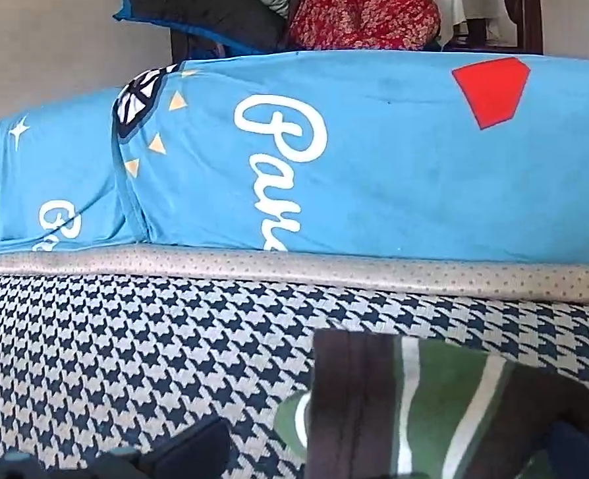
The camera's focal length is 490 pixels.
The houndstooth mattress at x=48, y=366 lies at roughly 36.9cm from the camera.
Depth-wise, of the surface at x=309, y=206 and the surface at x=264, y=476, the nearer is the surface at x=264, y=476.
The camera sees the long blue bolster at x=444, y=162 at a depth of 37.1cm.
